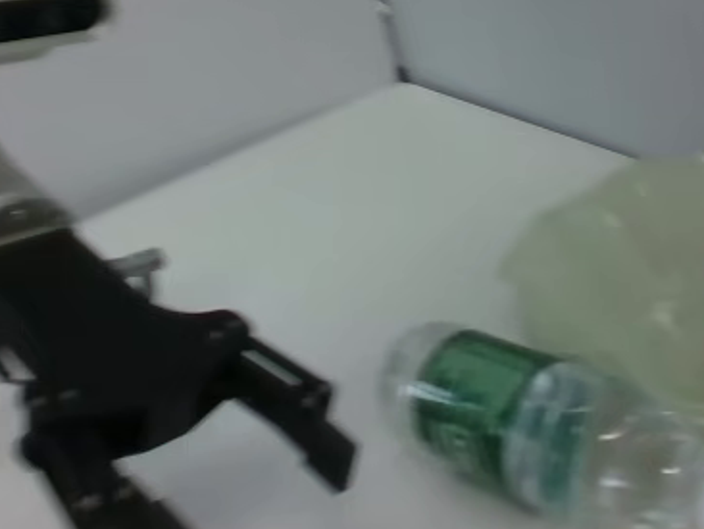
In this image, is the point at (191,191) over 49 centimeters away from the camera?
Yes.
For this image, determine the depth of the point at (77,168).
92.3 centimeters.
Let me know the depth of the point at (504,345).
50.0 centimeters.
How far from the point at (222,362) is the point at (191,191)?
51.1 centimeters.
